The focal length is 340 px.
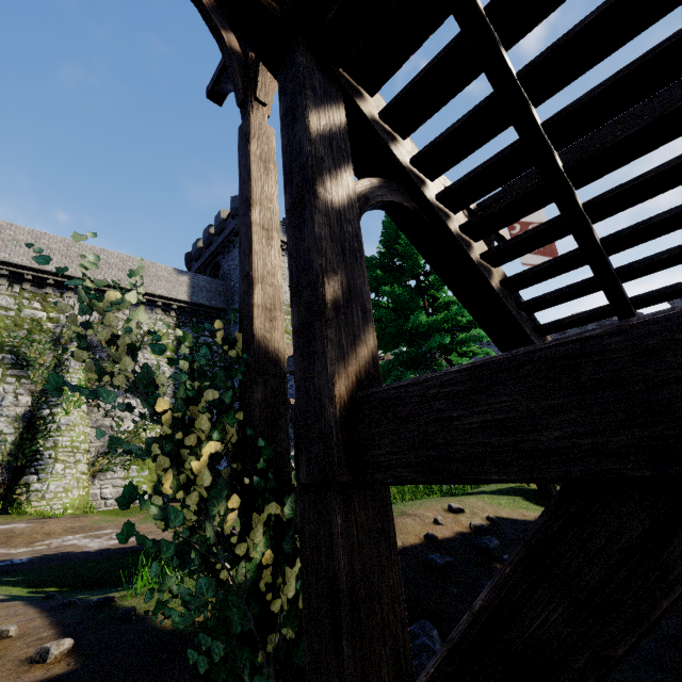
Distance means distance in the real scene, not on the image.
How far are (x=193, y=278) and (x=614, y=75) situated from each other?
28.0m

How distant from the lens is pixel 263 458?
263 centimetres

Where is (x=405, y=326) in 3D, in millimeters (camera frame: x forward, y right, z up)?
(9984, 1888, 421)

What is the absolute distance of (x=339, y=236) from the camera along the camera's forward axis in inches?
75.2

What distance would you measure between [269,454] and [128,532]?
93 centimetres

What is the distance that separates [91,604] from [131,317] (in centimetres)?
376

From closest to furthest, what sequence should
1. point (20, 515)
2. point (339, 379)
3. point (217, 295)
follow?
point (339, 379) < point (20, 515) < point (217, 295)

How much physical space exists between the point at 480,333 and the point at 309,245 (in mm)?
7741

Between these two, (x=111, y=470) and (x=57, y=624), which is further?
(x=111, y=470)

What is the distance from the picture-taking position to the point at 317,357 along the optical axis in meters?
1.64

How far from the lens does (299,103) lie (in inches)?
84.1

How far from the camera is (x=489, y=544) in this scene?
159 inches

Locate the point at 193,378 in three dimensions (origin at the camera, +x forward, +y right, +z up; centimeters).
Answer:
(225, -97, -25)

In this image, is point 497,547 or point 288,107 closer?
point 288,107

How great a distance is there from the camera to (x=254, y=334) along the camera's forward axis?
2.91m

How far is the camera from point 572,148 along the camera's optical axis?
6.96 m

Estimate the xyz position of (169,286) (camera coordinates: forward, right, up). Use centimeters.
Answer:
(2516, -1262, 405)

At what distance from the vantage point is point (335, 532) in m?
1.45

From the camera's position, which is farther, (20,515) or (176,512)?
(20,515)

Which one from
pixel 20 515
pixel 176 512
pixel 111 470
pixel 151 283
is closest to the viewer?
pixel 176 512

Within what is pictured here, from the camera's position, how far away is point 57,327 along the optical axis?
66.4 feet

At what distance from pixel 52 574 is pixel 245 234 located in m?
9.61

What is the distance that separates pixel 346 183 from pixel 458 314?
7.64 m
